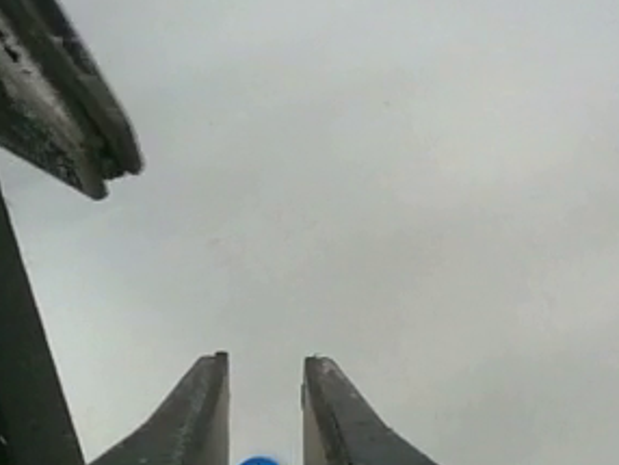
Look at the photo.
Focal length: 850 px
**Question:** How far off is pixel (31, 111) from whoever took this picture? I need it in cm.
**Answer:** I'd estimate 15.3 cm.

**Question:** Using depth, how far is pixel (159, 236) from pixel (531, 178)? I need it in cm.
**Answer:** Around 19.3 cm, point to point.

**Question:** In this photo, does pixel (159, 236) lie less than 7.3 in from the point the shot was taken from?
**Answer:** nope

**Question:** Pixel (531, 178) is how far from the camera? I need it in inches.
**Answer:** It's 17.0 in away.

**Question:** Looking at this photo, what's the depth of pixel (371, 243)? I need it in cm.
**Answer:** The camera is 42.2 cm from pixel (371, 243).

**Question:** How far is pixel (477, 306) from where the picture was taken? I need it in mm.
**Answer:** Somewhere near 393 mm.

